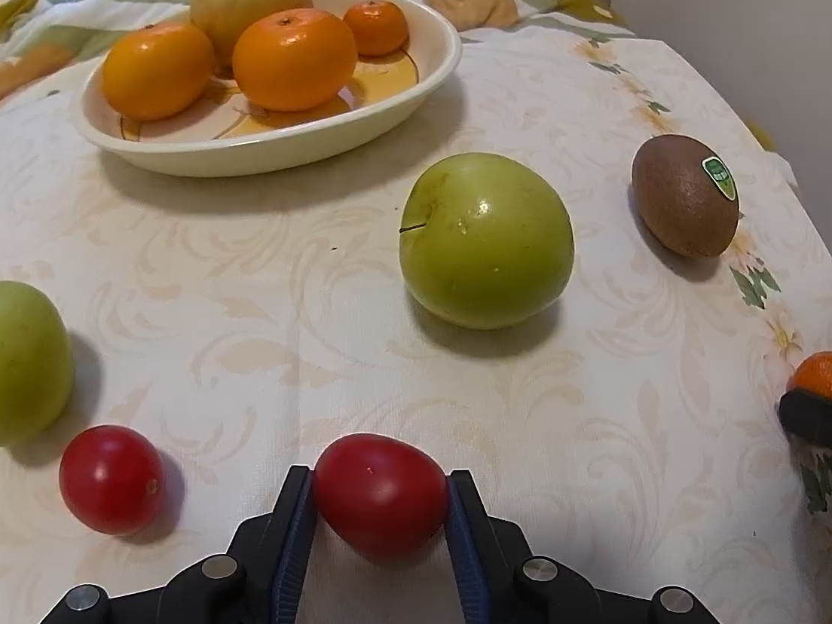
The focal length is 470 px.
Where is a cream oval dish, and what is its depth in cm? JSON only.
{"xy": [430, 80], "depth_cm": 16.6}
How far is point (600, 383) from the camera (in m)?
0.14
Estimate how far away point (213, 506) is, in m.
0.12
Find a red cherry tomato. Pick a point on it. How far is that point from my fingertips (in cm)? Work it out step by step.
Where the fingertips would meet: at (381, 484), depth ≈ 13.1 cm
Red cherry tomato: at (381, 494), depth ≈ 10.2 cm
Ahead = object depth - fingertip depth = 10.2 - 13.1 = -2.9 cm
Right of the fingertips ≈ 0.0 cm
Down from the fingertips ≈ -0.5 cm
Straight-line distance = √(ahead² + right² + down²) = √((-2.9)² + 0.0² + (-0.5)²) = 2.9 cm
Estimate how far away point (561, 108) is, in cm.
22.1
